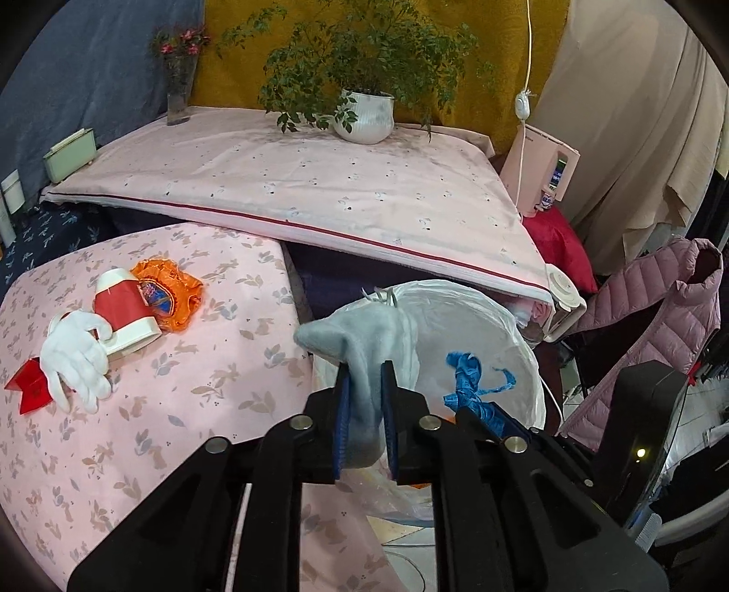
### In terms of depth, which comes first from the camera: the red-and-white paper cup at <125, 314> or the potted plant at <365, 116>?
A) the potted plant
B) the red-and-white paper cup
B

### Quick check: how far is the grey drawstring pouch at <360, 354> from the pink cloth at <319, 191>?
A) 25 cm
B) 36 cm
B

### What's the camera's distance to the white-lined trash bin at <510, 332>?
A) 66 cm
B) 300 cm
C) 31 cm
D) 141 cm
C

### How far from the camera would you say the orange wrapper at <168, 298> is?
A) 28 cm
B) 55 cm
A

### Can you tell if the pink cloth at <319, 191> is more than 60 cm away from the camera?
A) Yes
B) No
B

